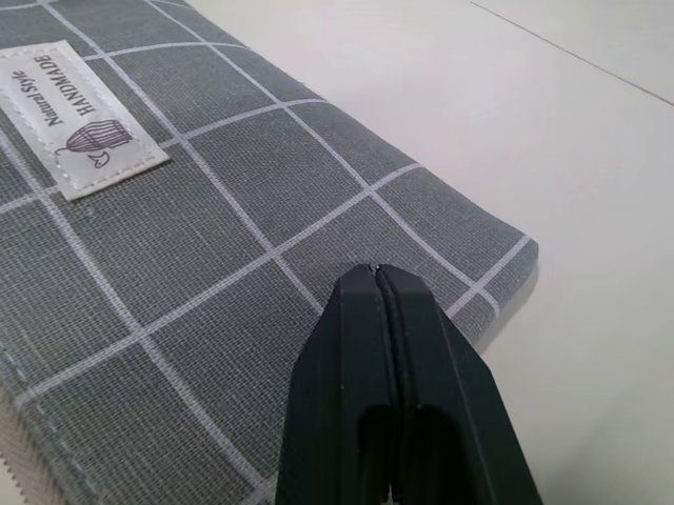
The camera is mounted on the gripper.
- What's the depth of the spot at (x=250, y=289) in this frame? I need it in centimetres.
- It's 9.5 centimetres away.
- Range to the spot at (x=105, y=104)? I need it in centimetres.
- 11.6 centimetres.
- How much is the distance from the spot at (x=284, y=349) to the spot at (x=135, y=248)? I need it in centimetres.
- They're about 4.2 centimetres apart.
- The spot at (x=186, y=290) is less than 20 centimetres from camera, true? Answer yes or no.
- Yes
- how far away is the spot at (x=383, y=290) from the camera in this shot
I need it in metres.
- The depth is 0.081 metres.
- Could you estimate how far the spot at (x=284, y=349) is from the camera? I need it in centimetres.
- I'd say 8.9 centimetres.
